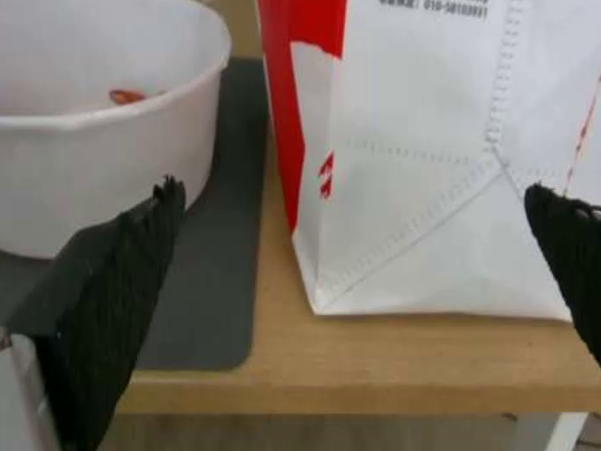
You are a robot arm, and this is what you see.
**Estimate the true distance between the spot at pixel (x=382, y=385) and the spot at pixel (x=48, y=222).**
Somewhere around 22.8 cm.

**Estimate the camera's range to the spot at pixel (x=272, y=265).**
I'd say 32.8 cm.

**Give me the depth of the spot at pixel (x=48, y=222).**
The depth is 28.1 cm.

